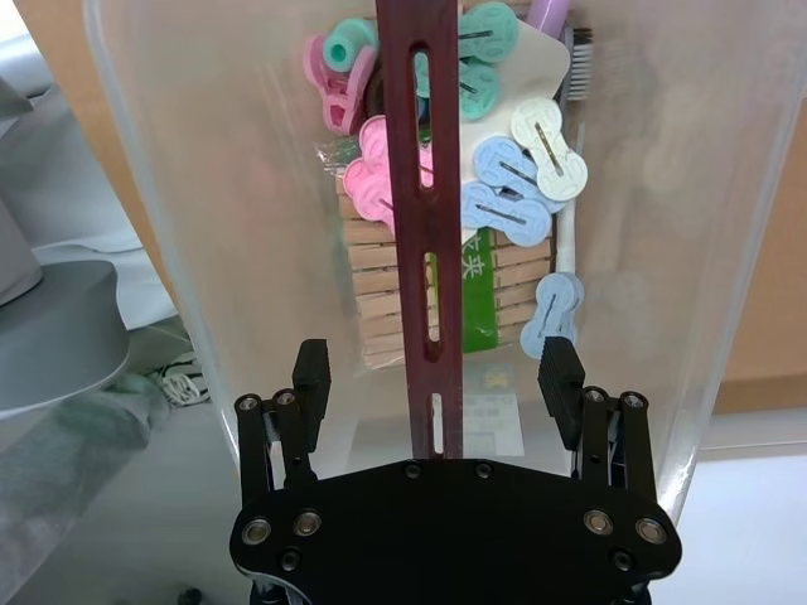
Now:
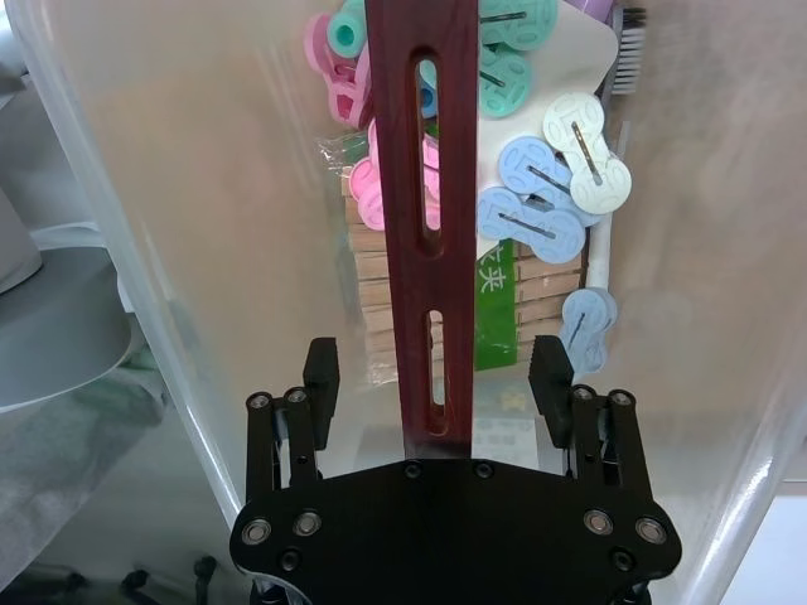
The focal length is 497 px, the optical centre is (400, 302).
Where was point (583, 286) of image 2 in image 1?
[553, 271]
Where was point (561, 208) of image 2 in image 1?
[530, 198]
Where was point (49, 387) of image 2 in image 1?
[53, 391]
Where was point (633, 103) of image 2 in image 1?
[586, 108]
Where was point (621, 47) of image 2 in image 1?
[573, 60]
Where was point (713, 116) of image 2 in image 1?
[654, 117]
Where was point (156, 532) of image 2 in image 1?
[139, 565]
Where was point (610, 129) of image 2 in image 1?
[569, 131]
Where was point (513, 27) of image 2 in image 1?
[482, 43]
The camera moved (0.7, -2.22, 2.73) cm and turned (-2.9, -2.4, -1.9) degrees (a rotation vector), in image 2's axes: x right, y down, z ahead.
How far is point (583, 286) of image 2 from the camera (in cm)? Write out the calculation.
Match in image 1: (553, 271)
Lens distortion: small
Without the rotation = (553, 271) rotated by (2.9, 2.4, 1.9) degrees = (578, 251)
Shift in y = 251 - 286 = -35 px
Pixels from centre = 251 - 302 = -51 px
Depth = (focal length * move down - pixels from centre * move ahead) / shift = (497 * (-2.22) - (-51) * 2.73) / (-35) = (-1103.34 - (-139.23)) / (-35) = -964.11 / (-35) = 27.5 cm
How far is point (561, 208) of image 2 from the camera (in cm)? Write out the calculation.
Match in image 1: (530, 198)
Lens distortion: small
Without the rotation = (530, 198) rotated by (2.9, 2.4, 1.9) degrees = (558, 175)
Shift in y = 175 - 208 = -33 px
Pixels from centre = 175 - 302 = -127 px
Depth = (focal length * move down - pixels from centre * move ahead) / shift = (497 * (-2.22) - (-127) * 2.73) / (-33) = (-1103.34 - (-346.71)) / (-33) = -756.63 / (-33) = 22.9 cm
